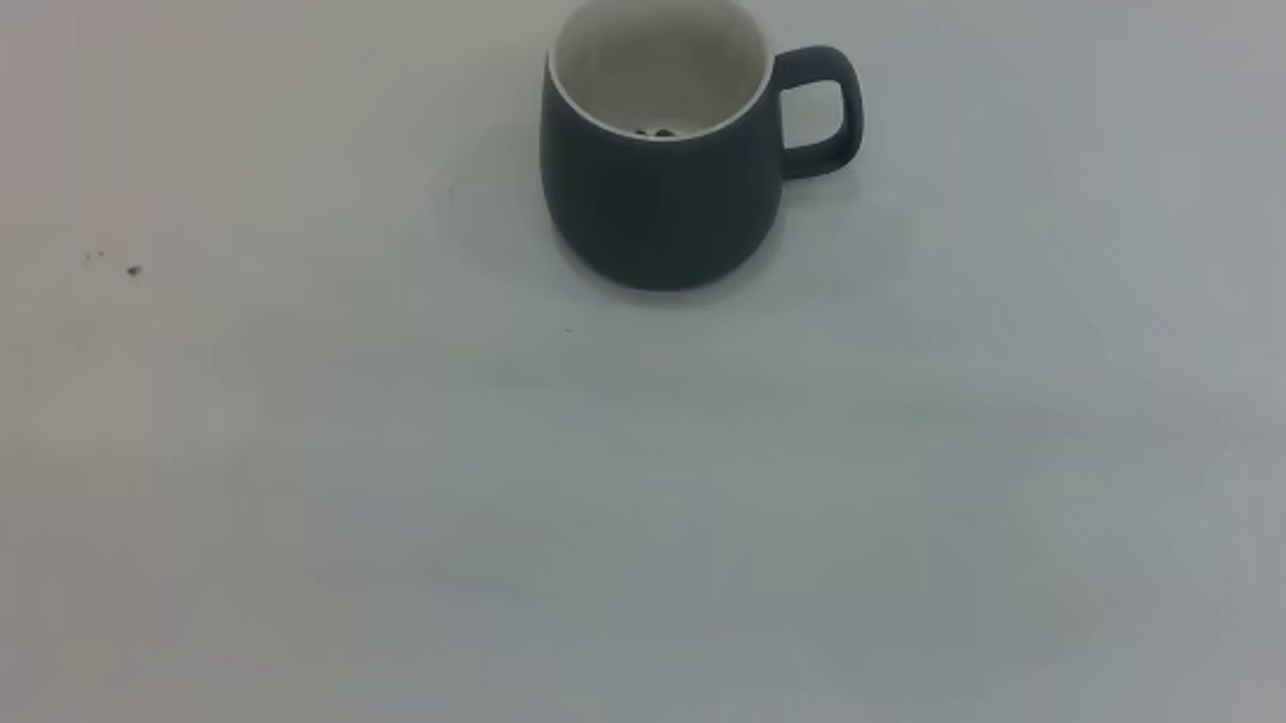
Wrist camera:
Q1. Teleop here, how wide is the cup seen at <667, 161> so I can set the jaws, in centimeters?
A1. About 9.7 cm, judging by the image.

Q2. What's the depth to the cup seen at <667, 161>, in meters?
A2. Its depth is about 0.501 m.

